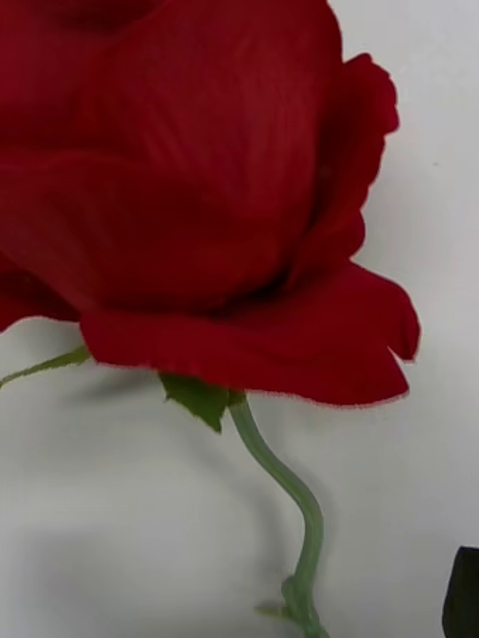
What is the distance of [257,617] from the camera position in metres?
0.148

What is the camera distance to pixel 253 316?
8.6 centimetres

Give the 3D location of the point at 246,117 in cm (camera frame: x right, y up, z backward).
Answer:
(0.1, 2.7, -7.4)

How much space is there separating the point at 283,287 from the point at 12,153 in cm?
4.8

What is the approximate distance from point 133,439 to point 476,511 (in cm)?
9.1

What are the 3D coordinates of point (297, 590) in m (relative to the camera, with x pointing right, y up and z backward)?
(0.015, -0.070, -0.146)

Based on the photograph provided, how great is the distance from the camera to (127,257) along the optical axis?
0.254 ft

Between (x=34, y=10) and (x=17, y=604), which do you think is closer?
(x=34, y=10)

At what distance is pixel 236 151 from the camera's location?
74 millimetres

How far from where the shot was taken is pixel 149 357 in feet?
0.235

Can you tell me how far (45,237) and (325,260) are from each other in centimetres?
4.7

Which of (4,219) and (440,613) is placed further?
(440,613)

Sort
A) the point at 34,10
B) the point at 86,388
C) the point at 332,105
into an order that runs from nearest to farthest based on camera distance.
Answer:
the point at 34,10
the point at 332,105
the point at 86,388

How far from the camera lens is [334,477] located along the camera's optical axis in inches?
5.72

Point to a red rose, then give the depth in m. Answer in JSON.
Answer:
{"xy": [144, 143], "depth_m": 0.069}

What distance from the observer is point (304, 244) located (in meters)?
0.091

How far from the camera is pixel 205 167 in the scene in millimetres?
73
